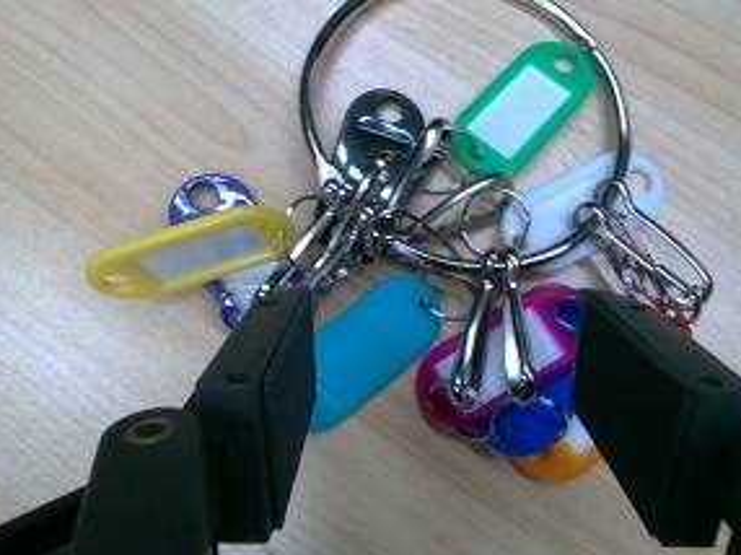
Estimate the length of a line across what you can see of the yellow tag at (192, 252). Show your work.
Physical size ≈ 4.7 cm
Endpoints: (90, 286), (290, 221)
Size in pixels = √((290 - 90)² + (286 - 221)²) = 210 px
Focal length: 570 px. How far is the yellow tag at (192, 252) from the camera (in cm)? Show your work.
Depth = focal length × physical size / size in pixels = 570 × 4.7 / 210 = 12.8 cm
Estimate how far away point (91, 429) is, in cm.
13.9
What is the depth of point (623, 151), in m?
0.14
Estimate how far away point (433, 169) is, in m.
0.14
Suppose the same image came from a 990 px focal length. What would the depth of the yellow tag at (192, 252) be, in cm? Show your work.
Depth = focal length × physical size / size in pixels = 990 × 4.7 / 210 = 22.2 cm
